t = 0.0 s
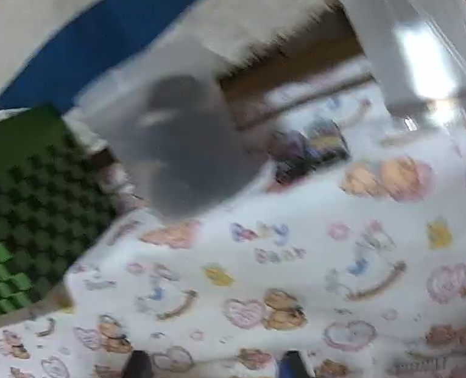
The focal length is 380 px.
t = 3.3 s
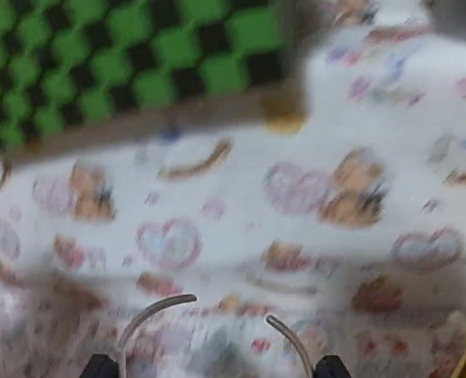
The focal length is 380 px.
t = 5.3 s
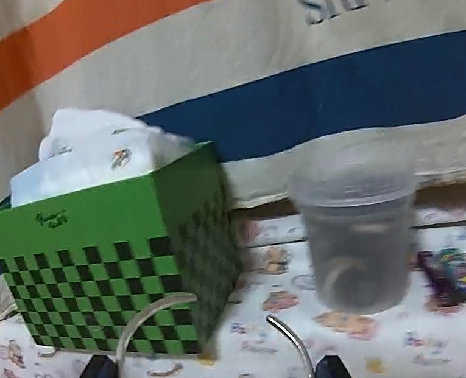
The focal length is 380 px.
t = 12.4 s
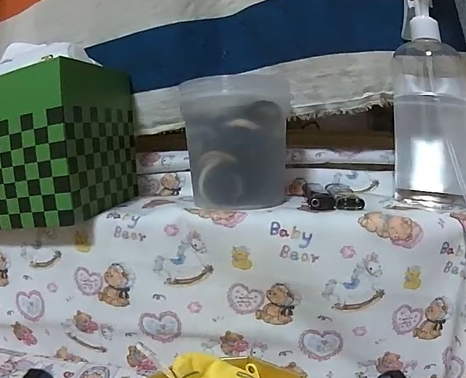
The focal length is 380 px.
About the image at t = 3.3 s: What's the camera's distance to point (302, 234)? ~172 mm
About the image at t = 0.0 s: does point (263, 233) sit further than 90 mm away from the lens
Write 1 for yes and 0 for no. 1
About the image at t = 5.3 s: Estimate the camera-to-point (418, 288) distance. ~266 mm
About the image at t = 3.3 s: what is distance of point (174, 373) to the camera ~185 mm
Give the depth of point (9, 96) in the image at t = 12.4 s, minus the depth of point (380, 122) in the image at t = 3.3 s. 114 mm
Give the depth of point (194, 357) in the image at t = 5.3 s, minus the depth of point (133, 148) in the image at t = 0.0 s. 43 mm
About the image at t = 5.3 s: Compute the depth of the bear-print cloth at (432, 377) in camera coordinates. ~221 mm
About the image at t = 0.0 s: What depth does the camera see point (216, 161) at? ~228 mm
